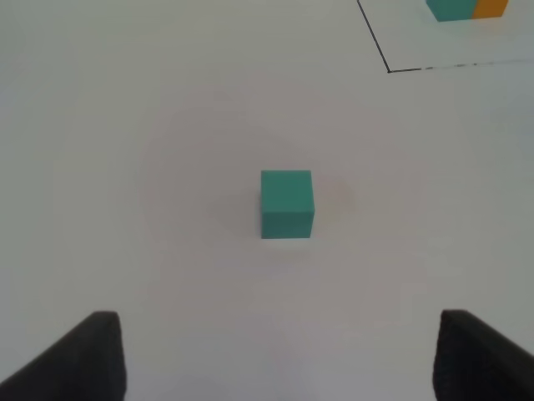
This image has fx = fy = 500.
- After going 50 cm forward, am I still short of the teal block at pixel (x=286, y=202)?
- no
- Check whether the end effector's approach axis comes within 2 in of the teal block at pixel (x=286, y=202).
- no
